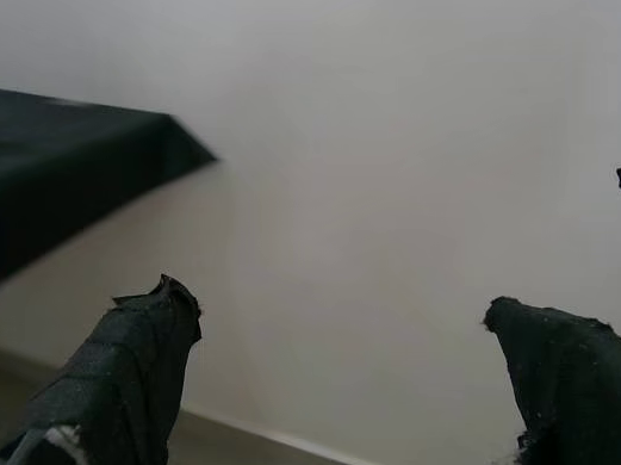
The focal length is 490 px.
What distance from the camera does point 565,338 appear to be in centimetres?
7.9

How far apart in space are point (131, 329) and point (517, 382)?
7.2 centimetres

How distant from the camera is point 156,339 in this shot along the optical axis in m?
0.081

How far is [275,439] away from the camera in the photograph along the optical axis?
3.037 ft

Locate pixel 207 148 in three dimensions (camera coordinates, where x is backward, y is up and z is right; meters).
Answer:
(-0.699, 0.120, -0.146)

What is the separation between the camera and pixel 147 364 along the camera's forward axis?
0.076 meters

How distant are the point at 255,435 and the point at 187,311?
3.009 ft

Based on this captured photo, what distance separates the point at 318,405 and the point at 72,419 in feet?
2.831

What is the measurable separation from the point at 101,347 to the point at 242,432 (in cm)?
94.7

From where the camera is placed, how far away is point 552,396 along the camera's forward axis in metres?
0.080

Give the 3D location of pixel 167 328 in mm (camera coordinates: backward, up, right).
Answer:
(-87, -17, -26)

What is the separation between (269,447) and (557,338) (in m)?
0.950

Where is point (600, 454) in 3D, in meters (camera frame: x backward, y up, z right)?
(-0.067, -0.031, 0.041)

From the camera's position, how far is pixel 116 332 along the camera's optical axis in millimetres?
76

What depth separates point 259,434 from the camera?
3.055 feet

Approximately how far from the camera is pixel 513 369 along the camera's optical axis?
0.313 ft

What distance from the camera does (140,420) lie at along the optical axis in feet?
0.239
